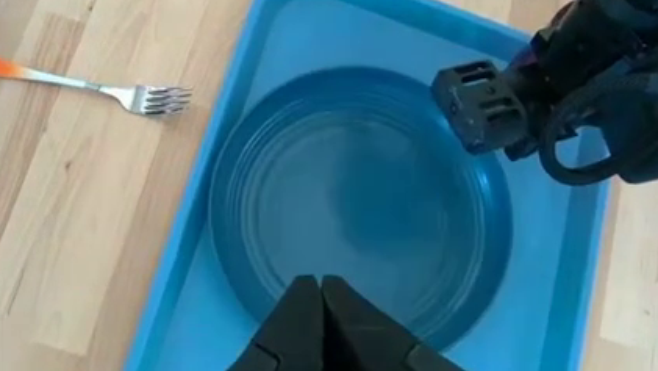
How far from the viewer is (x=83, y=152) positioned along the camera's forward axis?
0.399 m

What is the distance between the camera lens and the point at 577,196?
0.500 m

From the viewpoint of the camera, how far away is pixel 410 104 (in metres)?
0.461

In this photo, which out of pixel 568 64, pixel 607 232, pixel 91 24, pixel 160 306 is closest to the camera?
pixel 568 64

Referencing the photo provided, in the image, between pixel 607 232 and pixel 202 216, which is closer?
pixel 202 216

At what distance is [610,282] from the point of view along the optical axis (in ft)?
1.621

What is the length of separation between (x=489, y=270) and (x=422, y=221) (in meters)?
0.067

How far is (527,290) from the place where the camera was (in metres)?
0.469

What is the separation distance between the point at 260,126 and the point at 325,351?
1.149 feet

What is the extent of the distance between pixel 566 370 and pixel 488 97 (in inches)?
10.48

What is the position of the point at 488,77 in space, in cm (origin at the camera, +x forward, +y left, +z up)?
(32.6, -9.4, 6.5)

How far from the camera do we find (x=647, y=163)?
0.305 meters

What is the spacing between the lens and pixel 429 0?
0.493 m

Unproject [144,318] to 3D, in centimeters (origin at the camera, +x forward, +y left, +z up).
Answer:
(36.6, 14.1, -10.1)

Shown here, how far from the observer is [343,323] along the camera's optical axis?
84mm

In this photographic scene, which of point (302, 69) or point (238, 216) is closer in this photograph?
point (238, 216)

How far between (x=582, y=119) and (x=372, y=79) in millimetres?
175

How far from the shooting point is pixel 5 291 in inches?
14.10

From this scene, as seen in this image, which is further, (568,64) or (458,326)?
(458,326)

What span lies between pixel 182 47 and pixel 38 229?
19.8 cm

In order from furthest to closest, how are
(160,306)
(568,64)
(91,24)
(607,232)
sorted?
(607,232) → (91,24) → (160,306) → (568,64)

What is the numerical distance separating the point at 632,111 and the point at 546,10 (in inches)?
11.34

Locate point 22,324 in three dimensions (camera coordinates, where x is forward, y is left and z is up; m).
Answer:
(0.356, 0.236, -0.107)
